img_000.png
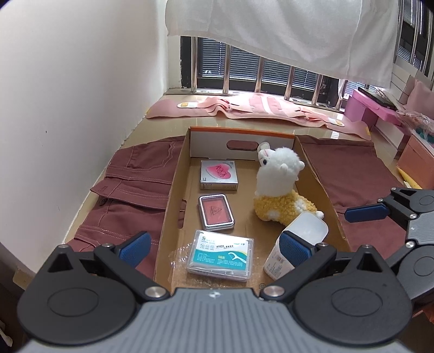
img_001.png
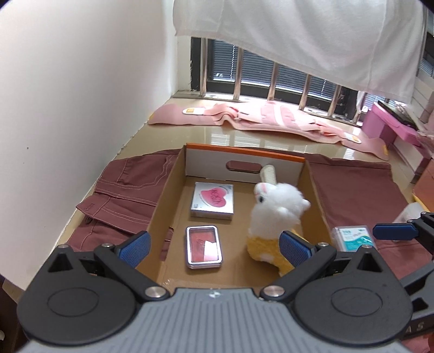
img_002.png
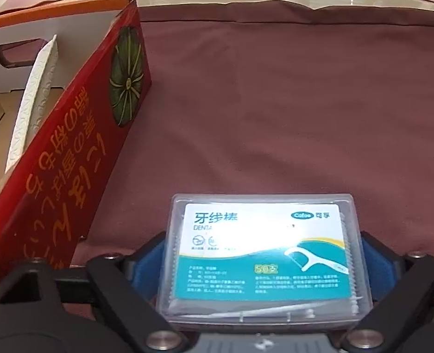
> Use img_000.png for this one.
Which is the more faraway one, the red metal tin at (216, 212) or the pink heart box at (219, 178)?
the pink heart box
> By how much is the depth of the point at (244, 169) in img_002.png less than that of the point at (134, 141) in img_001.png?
31.9 cm
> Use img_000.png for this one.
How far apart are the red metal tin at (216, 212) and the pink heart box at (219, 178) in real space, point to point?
7.4 cm
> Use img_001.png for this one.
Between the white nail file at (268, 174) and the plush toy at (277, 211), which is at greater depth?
the white nail file
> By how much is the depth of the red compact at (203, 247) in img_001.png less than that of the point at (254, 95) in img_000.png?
47.0 cm
